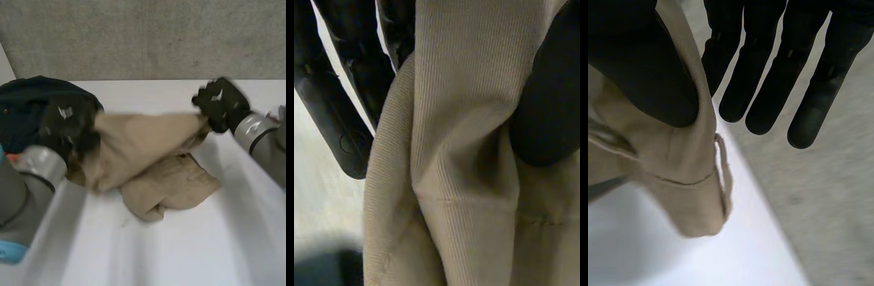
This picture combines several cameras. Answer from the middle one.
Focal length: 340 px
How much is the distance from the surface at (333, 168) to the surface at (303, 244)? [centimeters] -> About 14.9 centimeters, straight-line.
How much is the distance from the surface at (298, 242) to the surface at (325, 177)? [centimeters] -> About 12.7 centimeters, straight-line.
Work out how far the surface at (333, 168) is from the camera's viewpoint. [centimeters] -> Around 64.5 centimeters.
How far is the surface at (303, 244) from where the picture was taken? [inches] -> The depth is 24.5 inches.
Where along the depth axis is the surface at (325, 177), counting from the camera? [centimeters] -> Roughly 64.0 centimeters.
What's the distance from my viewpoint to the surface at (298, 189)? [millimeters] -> The depth is 625 millimeters.
